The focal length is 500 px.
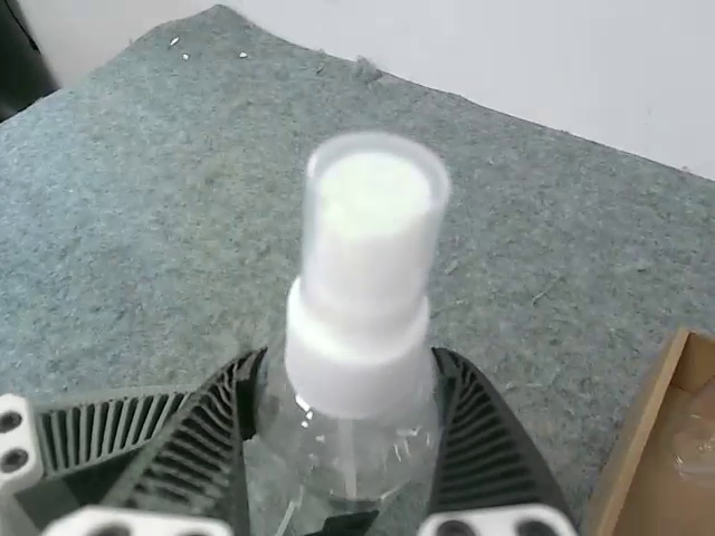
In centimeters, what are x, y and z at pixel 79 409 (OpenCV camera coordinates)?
(-7.7, 3.7, 13.5)

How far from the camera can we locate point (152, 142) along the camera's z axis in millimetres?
434

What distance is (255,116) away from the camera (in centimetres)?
44.0

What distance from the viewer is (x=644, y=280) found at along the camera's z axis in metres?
0.321

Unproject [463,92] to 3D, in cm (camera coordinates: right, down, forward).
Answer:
(8.2, -15.2, 43.1)

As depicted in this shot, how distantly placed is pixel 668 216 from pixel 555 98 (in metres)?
0.121

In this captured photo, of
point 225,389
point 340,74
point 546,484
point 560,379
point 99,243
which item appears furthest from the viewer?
point 340,74

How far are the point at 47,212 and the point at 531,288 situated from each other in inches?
14.57

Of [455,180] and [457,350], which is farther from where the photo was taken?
[455,180]

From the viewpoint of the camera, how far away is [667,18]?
12.57 inches

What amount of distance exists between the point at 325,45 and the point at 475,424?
46.4 cm

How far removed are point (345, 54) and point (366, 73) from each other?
0.099ft

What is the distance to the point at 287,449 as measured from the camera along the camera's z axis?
114 millimetres

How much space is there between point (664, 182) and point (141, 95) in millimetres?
452

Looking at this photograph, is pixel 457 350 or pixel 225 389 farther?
pixel 457 350

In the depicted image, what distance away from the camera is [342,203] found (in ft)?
0.244

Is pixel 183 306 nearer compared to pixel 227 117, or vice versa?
pixel 183 306

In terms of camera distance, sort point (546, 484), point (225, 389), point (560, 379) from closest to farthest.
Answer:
1. point (546, 484)
2. point (225, 389)
3. point (560, 379)

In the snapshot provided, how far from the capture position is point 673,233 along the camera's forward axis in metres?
0.342

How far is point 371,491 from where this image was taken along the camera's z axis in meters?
0.123

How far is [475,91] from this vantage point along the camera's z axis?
425 millimetres

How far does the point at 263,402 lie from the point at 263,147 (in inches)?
13.20

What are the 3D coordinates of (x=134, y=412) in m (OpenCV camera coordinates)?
(-0.065, 0.040, 0.142)
